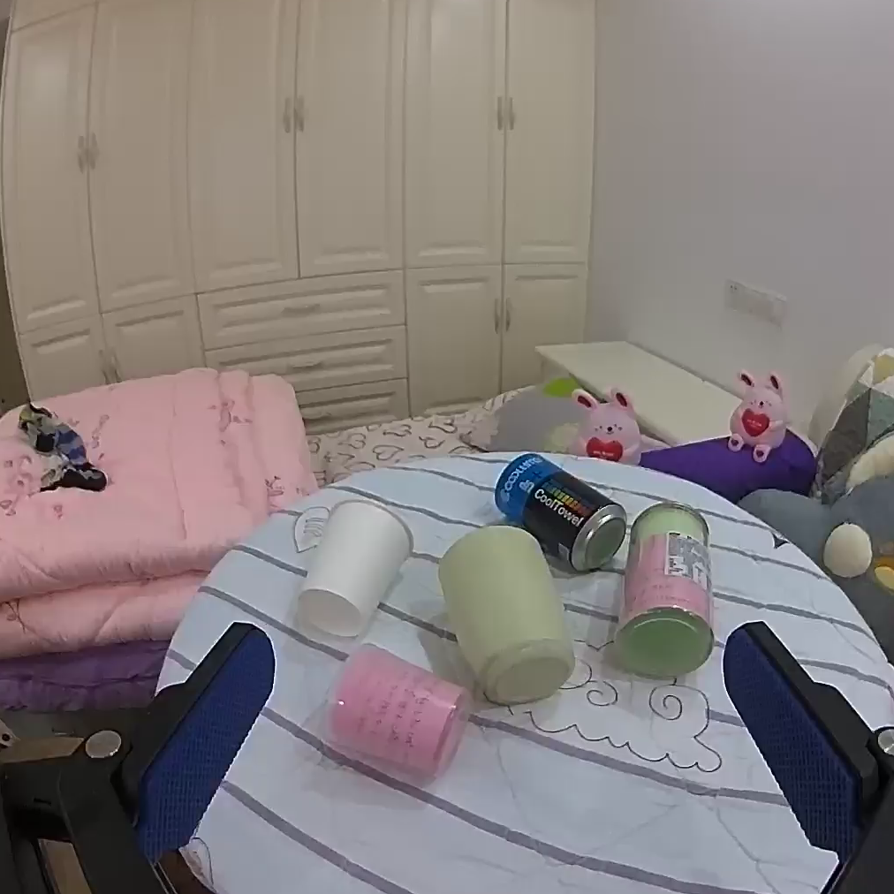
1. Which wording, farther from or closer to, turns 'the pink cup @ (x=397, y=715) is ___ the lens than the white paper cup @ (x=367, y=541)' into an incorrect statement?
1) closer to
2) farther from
2
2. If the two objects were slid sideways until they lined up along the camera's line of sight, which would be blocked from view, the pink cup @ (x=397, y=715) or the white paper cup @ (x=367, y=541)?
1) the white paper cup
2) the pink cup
1
